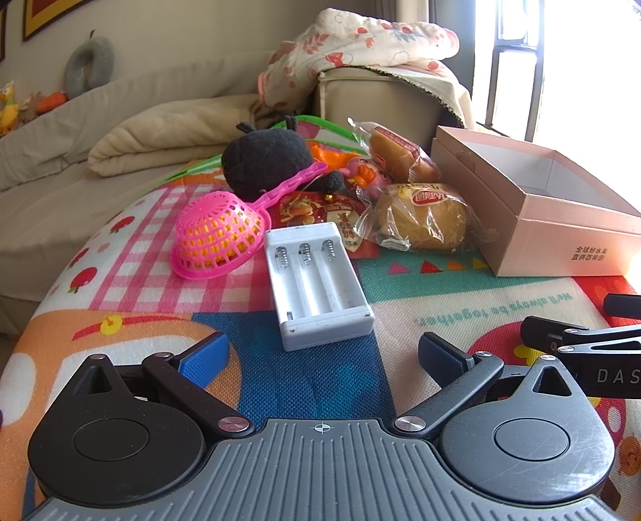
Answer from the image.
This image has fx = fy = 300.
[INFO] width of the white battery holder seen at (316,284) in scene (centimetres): 4.9
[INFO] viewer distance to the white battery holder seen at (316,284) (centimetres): 17.5
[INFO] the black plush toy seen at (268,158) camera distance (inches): 9.9
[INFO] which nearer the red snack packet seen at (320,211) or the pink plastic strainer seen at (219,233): pink plastic strainer
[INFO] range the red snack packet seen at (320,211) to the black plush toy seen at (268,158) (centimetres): 7.2
